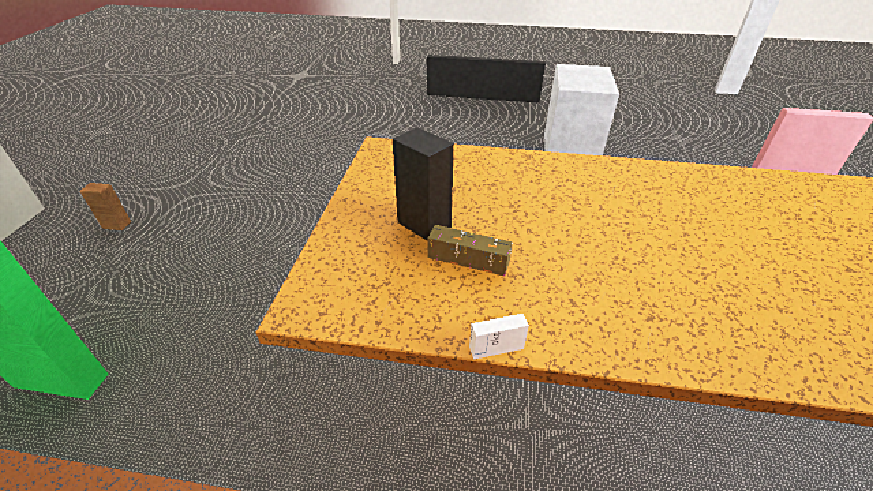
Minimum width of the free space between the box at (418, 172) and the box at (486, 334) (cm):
23
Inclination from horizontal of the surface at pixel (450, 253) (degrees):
90
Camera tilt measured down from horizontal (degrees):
41
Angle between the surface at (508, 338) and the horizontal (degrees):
90
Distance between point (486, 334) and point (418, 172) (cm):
28
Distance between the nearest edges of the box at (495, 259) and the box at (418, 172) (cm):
1
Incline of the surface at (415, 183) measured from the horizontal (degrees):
90
